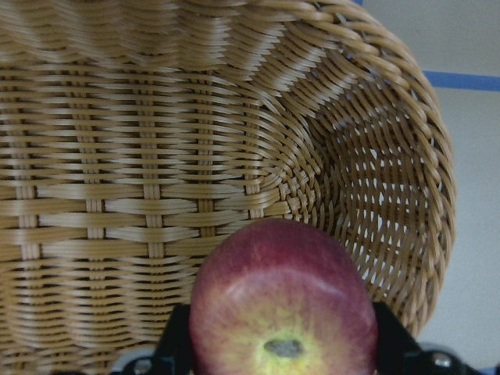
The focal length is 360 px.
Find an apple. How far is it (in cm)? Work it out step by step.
Position in the image: (282, 306)
Edges: (191, 296), (368, 296)
Span in the image = 368 − 191 = 177 px
True span ≈ 6.3 cm
Distance = focal length × true span / span in the image = 360 × 6.3 / 177 = 12.8 cm
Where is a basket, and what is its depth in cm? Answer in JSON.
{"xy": [166, 124], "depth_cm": 20.1}
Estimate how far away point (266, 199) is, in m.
0.223
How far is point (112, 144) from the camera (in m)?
0.195
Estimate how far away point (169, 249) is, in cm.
21.5
